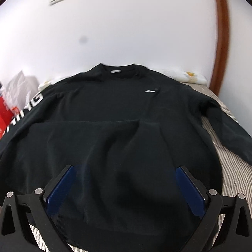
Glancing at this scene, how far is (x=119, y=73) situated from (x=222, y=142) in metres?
0.47

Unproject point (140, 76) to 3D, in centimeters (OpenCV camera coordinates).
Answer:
(6.6, -22.1, 50.1)

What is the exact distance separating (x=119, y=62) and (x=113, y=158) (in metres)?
0.50

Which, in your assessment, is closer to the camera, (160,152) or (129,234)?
(129,234)

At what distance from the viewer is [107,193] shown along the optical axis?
0.16 meters

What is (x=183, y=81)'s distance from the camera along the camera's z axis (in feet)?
1.74

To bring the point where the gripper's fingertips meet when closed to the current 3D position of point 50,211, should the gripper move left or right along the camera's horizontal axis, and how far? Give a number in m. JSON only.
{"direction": "left", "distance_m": 0.052}

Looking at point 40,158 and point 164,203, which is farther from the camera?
point 40,158

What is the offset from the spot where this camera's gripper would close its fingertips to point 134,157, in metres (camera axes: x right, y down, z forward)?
(0.014, 0.014, 0.082)

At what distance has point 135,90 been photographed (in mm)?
437

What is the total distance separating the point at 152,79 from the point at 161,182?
1.439 ft

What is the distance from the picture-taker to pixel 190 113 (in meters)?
0.31

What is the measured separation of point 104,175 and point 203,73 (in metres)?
0.70

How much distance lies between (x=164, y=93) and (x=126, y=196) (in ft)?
1.18

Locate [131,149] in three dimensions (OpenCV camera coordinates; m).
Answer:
(0.010, 0.043, 0.222)

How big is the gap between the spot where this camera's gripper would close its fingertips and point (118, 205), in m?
0.08

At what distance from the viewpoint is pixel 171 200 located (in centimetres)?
15.0

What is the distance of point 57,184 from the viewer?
0.07m

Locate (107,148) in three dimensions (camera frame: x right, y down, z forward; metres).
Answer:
(-0.036, 0.042, 0.220)

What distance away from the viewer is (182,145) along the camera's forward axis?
236 mm

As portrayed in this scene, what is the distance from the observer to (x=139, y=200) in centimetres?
15.2

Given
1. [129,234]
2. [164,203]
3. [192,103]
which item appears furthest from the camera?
[192,103]

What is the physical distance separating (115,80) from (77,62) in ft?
0.82

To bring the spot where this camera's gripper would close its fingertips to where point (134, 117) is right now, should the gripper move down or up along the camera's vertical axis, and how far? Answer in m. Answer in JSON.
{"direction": "up", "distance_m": 0.065}

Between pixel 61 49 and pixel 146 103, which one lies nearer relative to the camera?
pixel 146 103

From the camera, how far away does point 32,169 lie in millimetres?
198

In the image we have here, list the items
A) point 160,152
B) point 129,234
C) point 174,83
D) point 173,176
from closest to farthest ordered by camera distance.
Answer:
point 129,234 → point 173,176 → point 160,152 → point 174,83
